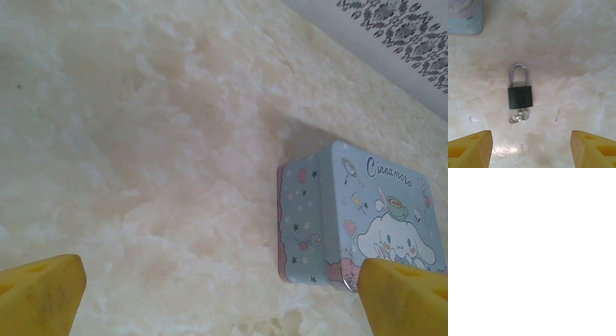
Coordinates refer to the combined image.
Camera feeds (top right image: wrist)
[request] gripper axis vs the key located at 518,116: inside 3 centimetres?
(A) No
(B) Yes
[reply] (A)
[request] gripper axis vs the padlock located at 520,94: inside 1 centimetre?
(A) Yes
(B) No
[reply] (B)
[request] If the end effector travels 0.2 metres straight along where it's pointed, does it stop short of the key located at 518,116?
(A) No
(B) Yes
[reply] (A)
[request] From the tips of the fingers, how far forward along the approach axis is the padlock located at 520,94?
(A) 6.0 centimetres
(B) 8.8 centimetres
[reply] (B)
